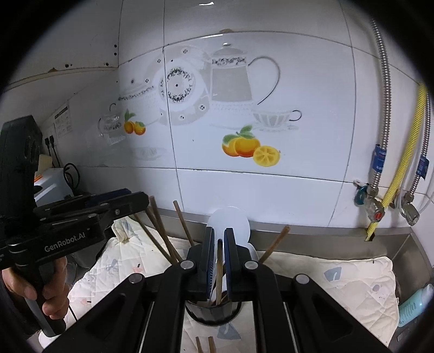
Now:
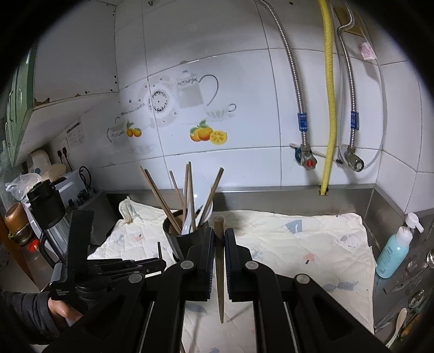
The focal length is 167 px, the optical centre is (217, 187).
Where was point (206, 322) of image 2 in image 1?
out of view
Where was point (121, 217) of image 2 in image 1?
[114, 236]
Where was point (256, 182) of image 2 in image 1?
[301, 220]
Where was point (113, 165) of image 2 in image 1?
[105, 167]
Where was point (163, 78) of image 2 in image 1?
[189, 51]
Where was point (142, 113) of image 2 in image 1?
[149, 101]
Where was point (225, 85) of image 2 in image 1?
[290, 79]
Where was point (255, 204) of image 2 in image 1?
[294, 247]
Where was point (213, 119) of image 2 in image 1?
[263, 127]
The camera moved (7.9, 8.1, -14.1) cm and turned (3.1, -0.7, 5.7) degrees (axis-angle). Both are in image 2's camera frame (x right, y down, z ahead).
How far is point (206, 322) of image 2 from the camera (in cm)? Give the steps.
Match in image 1: out of view, so can't triangulate
Estimated depth ≈ 23.5 cm
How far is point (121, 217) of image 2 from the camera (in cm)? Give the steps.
Match in image 1: (114, 236)
Lens distortion: too large to triangulate
Estimated depth ≈ 57.3 cm
